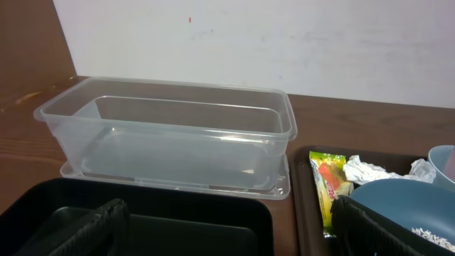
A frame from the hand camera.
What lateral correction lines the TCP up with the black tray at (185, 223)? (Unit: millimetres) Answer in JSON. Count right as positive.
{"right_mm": -50}

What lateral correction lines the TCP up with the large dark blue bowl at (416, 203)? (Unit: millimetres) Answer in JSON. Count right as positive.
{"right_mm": 224}

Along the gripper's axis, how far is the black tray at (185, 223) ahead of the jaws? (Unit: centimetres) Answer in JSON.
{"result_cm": 12.1}

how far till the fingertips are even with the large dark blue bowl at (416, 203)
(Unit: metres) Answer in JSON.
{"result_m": 0.135}

